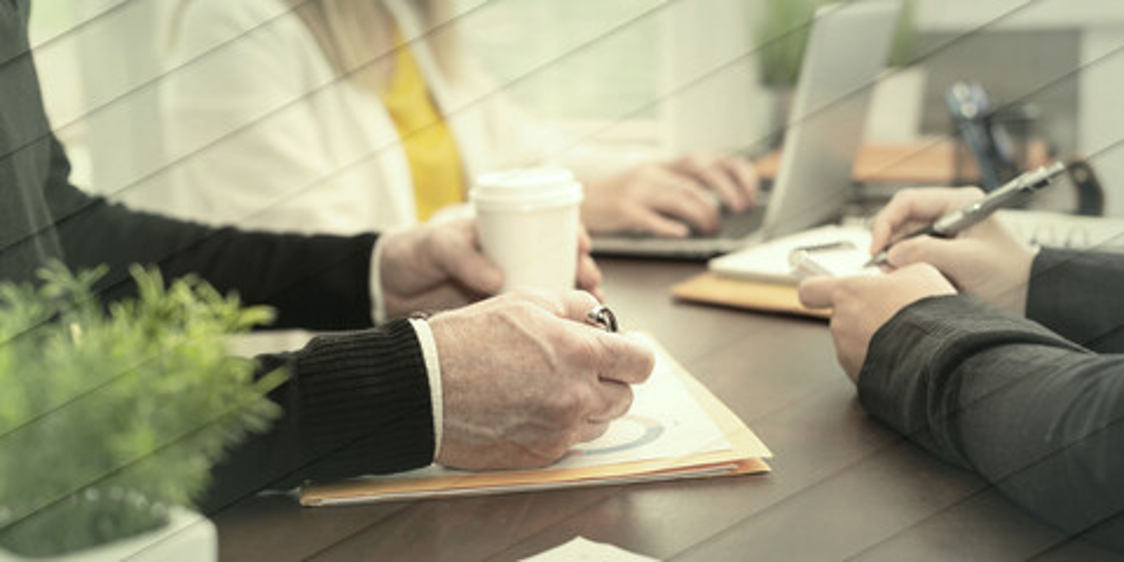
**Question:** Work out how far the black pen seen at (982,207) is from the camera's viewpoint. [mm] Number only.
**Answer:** 1132

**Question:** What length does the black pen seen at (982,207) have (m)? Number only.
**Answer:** 0.15

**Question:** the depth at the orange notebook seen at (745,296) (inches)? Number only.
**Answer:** 50

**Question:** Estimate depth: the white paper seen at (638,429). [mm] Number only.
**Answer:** 992

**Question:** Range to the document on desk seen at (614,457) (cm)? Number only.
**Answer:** 96

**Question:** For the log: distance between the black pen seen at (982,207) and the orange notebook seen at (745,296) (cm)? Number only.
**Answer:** 20

